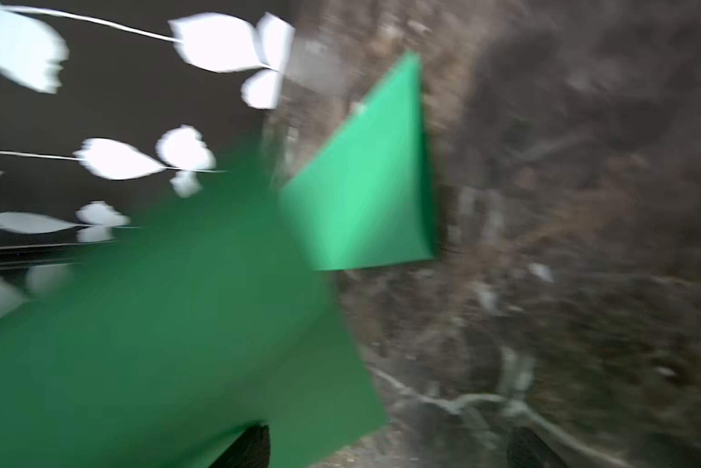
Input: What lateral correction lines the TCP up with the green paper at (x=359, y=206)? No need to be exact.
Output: left 22 mm
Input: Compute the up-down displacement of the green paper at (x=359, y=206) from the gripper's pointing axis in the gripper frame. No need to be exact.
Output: up 19 mm
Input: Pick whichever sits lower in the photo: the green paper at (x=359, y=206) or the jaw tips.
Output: the jaw tips
